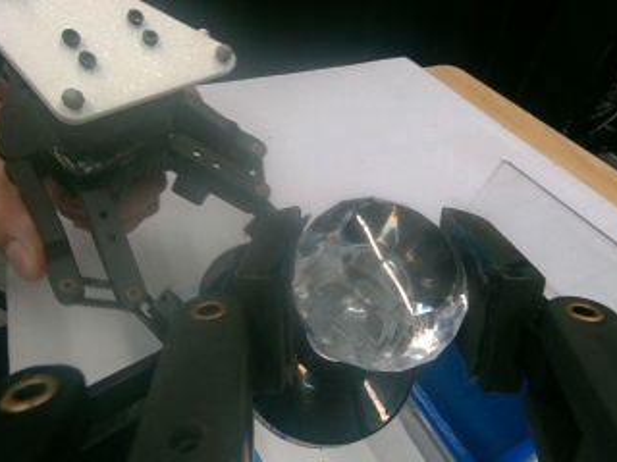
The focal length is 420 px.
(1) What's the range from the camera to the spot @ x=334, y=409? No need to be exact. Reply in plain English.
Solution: The camera depth at the spot @ x=334, y=409 is 4 inches.
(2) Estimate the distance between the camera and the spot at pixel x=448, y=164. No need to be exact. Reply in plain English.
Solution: Along the camera's viewing axis, the spot at pixel x=448, y=164 is 16 inches out.
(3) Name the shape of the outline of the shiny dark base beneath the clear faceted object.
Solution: Round
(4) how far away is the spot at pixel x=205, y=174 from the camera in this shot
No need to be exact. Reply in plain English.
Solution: In camera coordinates, the spot at pixel x=205, y=174 has a depth of 8 inches.
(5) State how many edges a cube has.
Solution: Twelve edges
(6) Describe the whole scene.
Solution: Two black gripper jaws flank a clear, faceted, glass-like knob over a glossy dark disc. At the left, a hand is next to a second black linkage mechanism topped by a white plate with dark bolts. A white sheet covers much of the wooden-edged table, with something blue and a clear panel on the right and a dark background beyond.
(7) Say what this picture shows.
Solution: A gripper's black jaws are on either side of a clear faceted knob above a shiny dark round base, with another mechanical gripper and a hand at the left.
